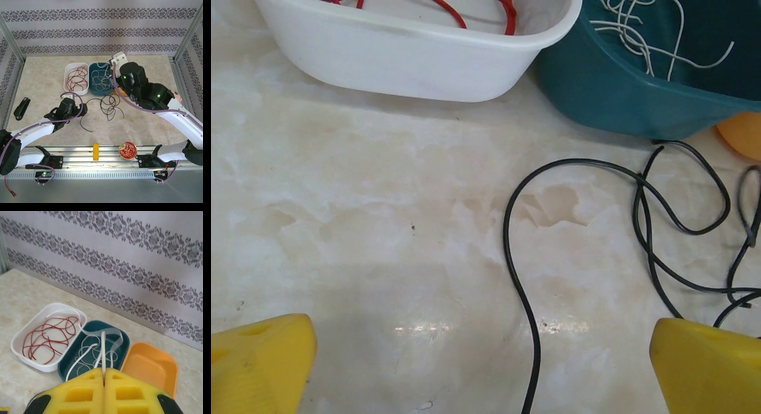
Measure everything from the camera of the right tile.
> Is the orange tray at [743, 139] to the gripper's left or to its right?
For the orange tray at [743, 139], it's right.
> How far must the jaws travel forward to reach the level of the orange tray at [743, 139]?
7.7 in ahead.
